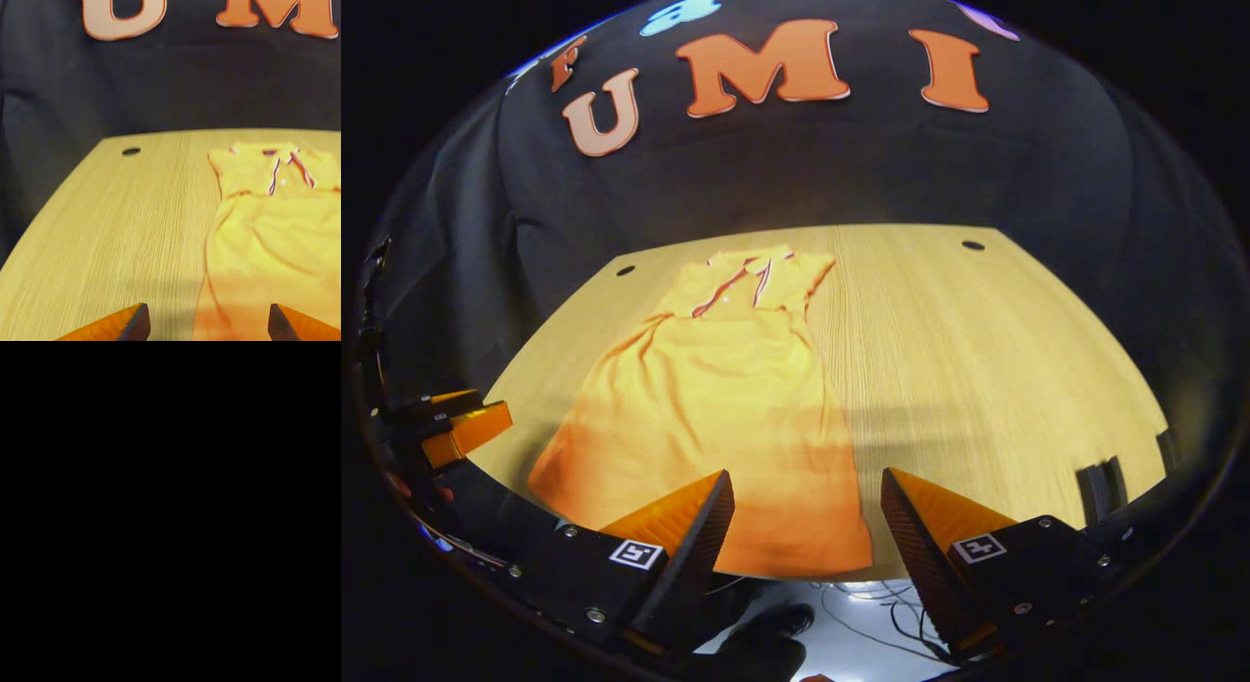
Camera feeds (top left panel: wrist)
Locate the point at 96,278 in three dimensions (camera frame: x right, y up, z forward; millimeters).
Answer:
(-97, -146, 260)

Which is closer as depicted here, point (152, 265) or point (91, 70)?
point (152, 265)

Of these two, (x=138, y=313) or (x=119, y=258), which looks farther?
(x=119, y=258)

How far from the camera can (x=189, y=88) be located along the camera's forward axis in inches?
20.62

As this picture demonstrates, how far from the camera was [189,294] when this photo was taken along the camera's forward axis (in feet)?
0.73

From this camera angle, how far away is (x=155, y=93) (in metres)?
0.54

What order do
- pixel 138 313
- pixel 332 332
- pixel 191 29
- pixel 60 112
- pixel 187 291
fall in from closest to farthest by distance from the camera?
1. pixel 332 332
2. pixel 138 313
3. pixel 187 291
4. pixel 191 29
5. pixel 60 112

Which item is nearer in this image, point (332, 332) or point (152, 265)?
point (332, 332)

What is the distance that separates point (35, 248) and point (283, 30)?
688 mm

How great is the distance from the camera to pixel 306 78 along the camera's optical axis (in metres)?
0.48

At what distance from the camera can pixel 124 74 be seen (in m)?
0.52

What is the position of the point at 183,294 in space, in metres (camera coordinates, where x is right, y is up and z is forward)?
(0.010, -0.150, 0.224)

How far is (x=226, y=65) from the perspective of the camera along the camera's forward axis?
48.0 centimetres

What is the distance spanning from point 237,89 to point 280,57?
13.7 cm

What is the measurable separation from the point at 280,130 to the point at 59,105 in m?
0.58

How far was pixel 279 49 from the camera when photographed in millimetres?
442

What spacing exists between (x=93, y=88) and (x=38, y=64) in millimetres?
190

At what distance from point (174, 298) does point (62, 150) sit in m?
0.56

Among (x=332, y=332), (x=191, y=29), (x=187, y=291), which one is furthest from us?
(x=191, y=29)

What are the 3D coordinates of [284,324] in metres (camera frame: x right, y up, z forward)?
(0.058, -0.091, 0.090)

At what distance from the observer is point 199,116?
57.0cm

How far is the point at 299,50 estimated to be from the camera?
1.443 feet

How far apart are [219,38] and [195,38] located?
2.00 inches
